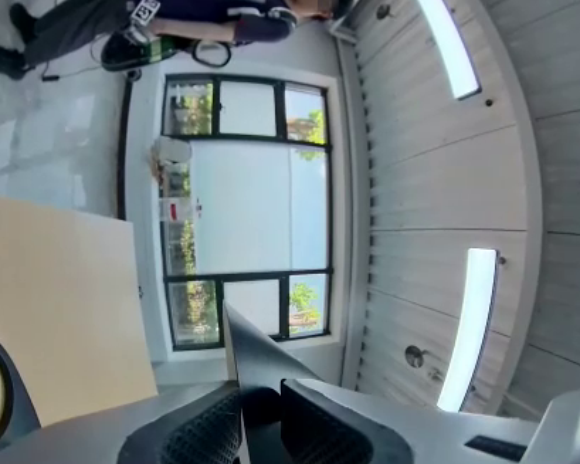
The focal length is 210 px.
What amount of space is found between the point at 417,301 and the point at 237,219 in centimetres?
213.9

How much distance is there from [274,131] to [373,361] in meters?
3.19

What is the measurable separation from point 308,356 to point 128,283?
101.35 inches

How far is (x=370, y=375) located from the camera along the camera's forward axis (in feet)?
7.72

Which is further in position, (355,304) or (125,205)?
(355,304)

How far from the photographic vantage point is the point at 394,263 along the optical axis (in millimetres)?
2254

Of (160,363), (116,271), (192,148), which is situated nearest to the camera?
(116,271)

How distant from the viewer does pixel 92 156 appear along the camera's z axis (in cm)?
153.8

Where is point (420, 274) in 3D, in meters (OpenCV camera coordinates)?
(1.266, 0.364, 1.916)

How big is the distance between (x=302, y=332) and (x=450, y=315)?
1843 millimetres

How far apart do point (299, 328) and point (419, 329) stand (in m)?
1.51

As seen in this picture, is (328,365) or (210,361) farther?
(328,365)

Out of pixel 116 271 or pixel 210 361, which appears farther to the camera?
pixel 210 361

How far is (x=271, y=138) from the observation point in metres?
2.68

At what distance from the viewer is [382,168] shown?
2499 mm

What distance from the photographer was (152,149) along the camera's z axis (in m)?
2.00

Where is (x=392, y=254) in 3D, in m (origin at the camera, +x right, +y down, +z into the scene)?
(1.137, 0.222, 2.308)

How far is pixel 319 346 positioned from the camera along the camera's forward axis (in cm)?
255.1

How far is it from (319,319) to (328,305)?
236 millimetres

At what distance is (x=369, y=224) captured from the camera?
8.810 ft

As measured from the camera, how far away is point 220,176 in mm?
2479

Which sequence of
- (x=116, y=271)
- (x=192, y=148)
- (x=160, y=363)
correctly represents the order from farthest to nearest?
(x=192, y=148)
(x=160, y=363)
(x=116, y=271)

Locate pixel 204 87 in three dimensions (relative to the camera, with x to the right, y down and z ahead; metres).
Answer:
(-1.025, -1.930, 2.484)
